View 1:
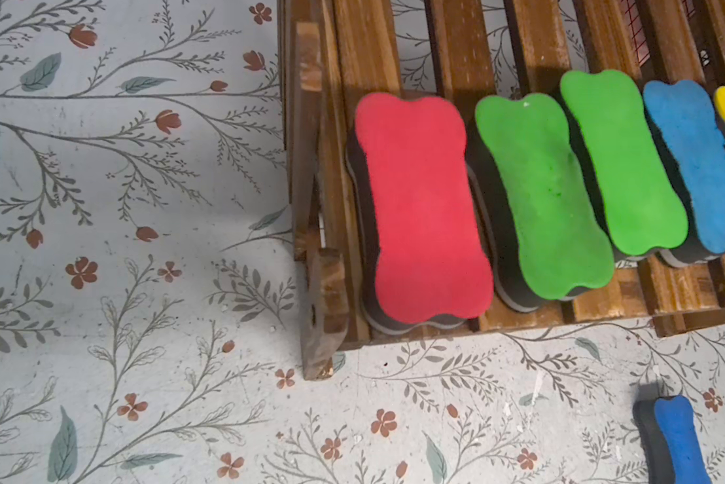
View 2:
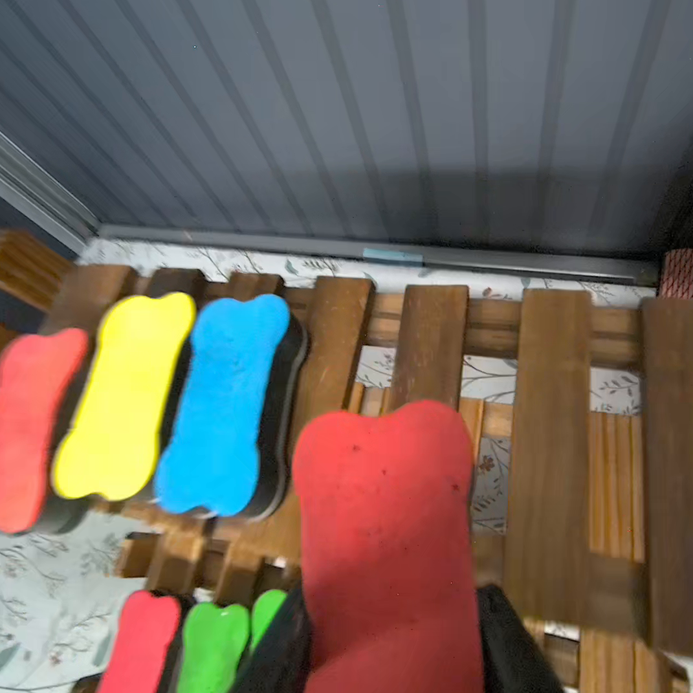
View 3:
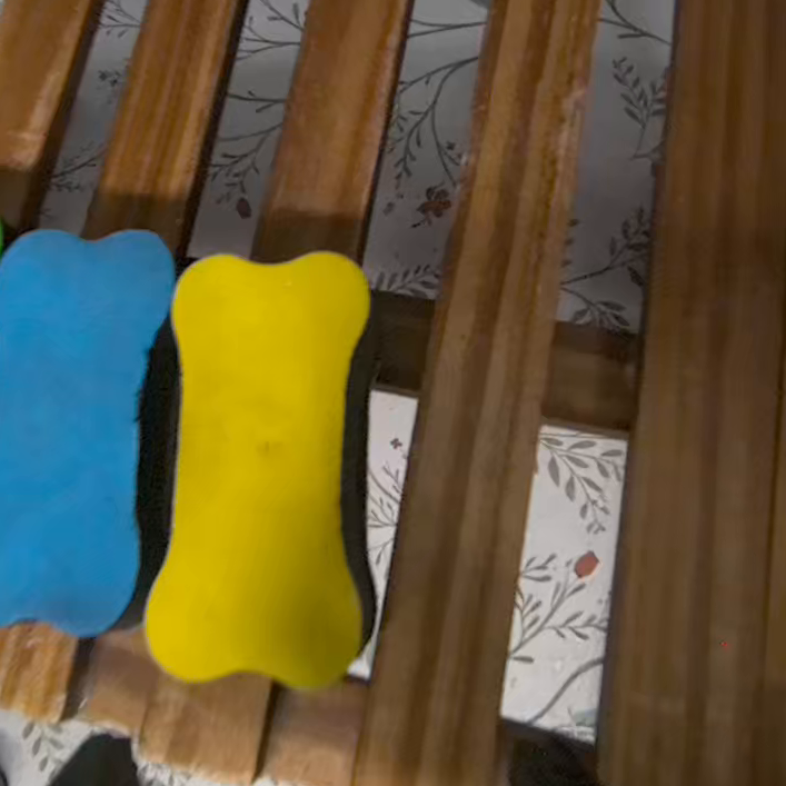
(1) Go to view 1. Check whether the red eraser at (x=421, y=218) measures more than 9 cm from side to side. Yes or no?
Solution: No
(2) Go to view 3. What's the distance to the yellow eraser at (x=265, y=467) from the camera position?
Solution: Roughly 13.2 cm
